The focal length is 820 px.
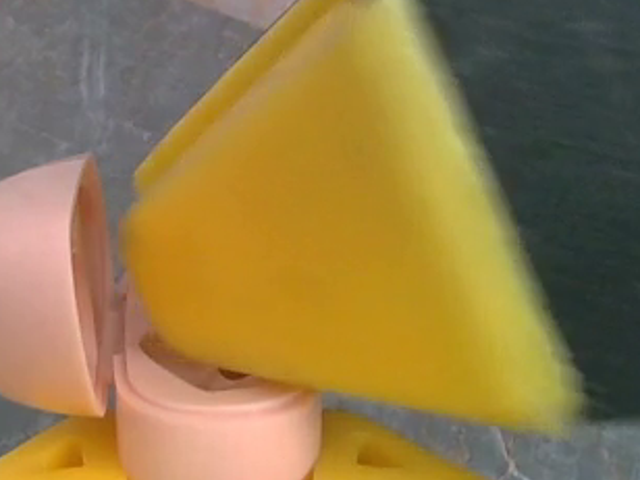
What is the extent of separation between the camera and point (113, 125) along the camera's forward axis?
1.947 ft

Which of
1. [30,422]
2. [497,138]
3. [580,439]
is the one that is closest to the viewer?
[497,138]

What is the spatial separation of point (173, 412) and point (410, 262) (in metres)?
0.03

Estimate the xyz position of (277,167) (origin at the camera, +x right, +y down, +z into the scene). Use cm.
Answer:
(-0.3, -0.6, 6.4)

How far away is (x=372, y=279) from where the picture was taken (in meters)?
0.06

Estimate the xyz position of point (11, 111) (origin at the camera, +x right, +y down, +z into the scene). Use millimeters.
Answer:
(-230, -96, 582)

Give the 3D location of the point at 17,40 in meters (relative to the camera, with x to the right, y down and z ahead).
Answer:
(-0.258, -0.170, 0.662)

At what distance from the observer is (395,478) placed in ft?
0.25

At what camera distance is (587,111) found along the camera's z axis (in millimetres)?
57

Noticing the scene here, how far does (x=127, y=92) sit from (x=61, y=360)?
0.59 m

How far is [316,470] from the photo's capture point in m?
0.08

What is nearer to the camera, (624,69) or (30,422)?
(624,69)

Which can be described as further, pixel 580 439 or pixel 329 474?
pixel 580 439

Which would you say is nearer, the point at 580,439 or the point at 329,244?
the point at 329,244

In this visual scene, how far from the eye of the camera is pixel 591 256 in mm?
59

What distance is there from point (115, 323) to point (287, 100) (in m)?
0.04

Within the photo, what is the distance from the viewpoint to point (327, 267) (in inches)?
2.56

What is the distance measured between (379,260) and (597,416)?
0.061 feet

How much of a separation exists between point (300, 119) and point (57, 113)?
0.57 metres

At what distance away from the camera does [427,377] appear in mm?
64

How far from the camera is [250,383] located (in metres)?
0.08

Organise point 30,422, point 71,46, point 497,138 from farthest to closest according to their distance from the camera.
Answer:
point 71,46
point 30,422
point 497,138
